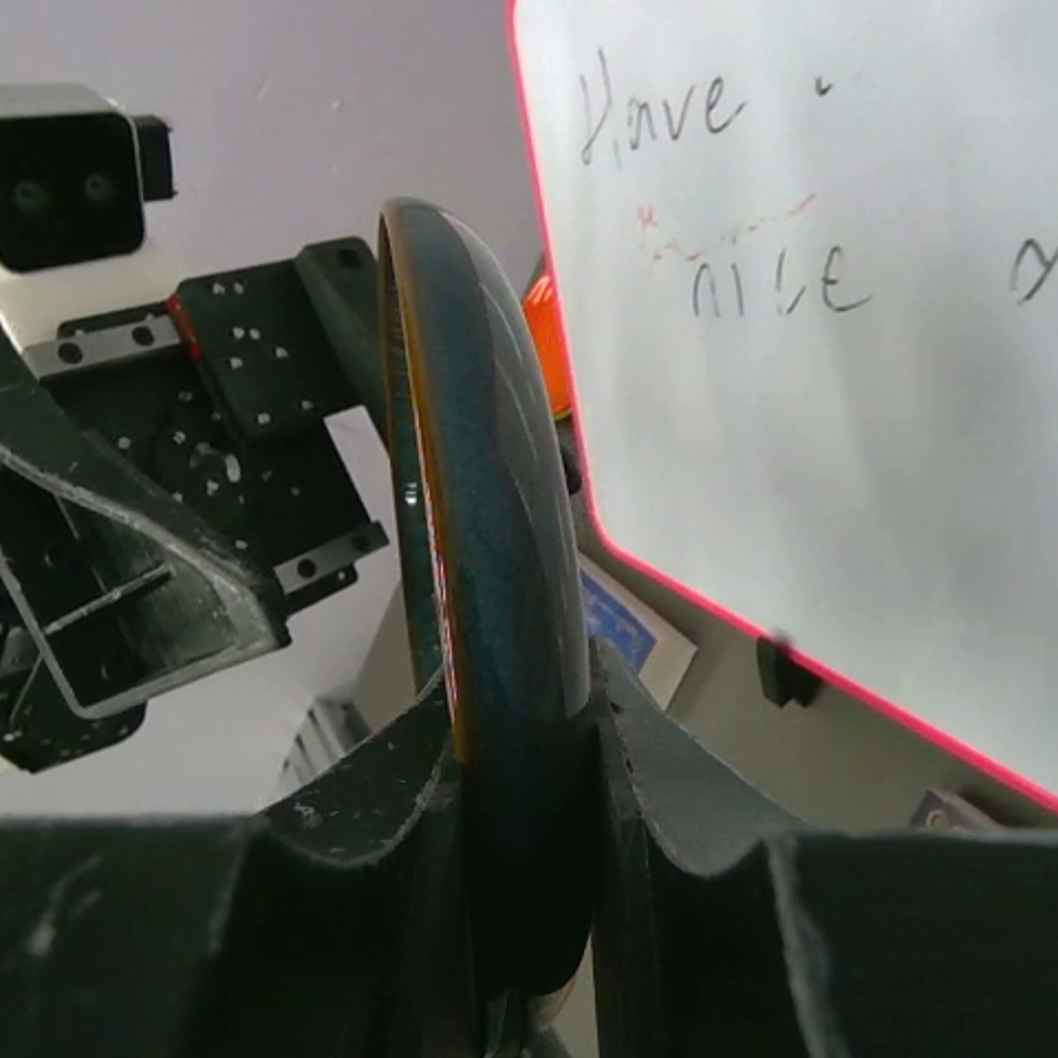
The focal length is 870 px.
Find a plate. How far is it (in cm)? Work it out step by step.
Location: (490, 618)
Edges: (437, 601), (577, 579)
Span in the image = √((577 − 437)² + (601 − 579)²) = 142 px
Actual span ≈ 1.6 cm
Depth = focal length × actual span ÷ span in the image = 870 × 1.6 ÷ 142 = 9.8 cm
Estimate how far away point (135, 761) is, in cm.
81.0
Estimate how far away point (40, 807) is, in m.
0.782
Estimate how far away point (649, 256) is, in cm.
37.5
